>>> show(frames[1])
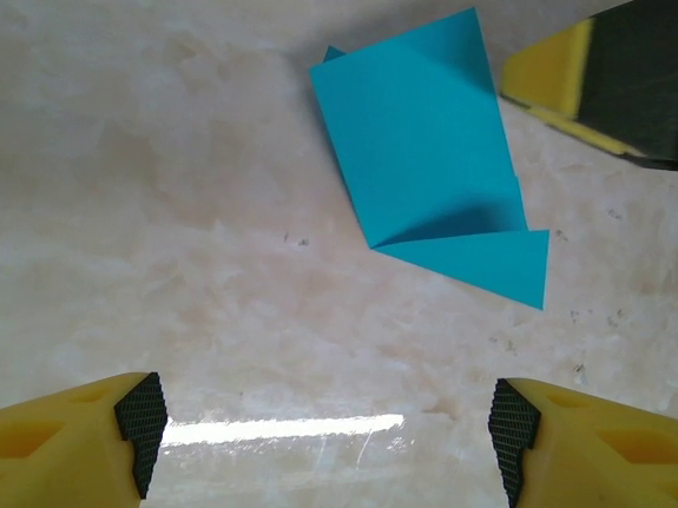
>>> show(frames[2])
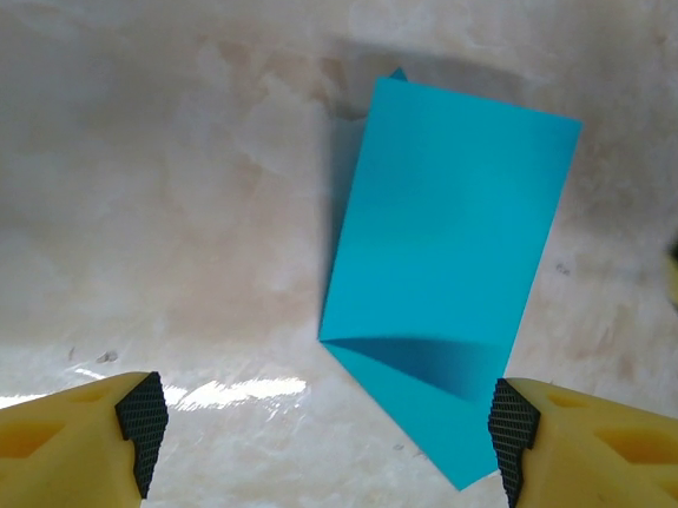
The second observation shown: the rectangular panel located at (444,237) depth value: 17.8 cm
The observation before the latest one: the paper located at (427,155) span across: 9.3 cm
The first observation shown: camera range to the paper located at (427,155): 24.7 cm
